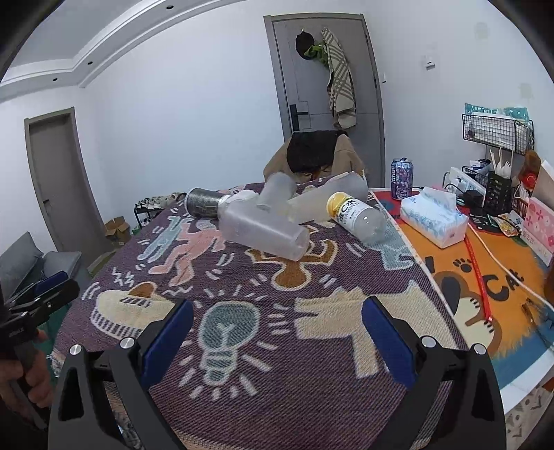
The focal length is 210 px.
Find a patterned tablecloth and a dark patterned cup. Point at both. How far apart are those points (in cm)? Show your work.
Patterned tablecloth: at (277, 391), depth ≈ 16.9 cm
Dark patterned cup: at (200, 206), depth ≈ 54.6 cm
Gap across the image ≈ 31.2 cm
Depth gap = 54.6 - 16.9 = 37.7 cm
Straight-line distance = √(gap across the image² + depth gap²) = √(31.2² + 37.7²) = 48.9 cm
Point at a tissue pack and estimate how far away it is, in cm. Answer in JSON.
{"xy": [434, 219], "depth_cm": 31.6}
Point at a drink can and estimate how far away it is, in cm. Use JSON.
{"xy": [401, 178], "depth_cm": 48.2}
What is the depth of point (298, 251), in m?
0.341
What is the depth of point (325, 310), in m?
0.250
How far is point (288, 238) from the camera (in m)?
0.333
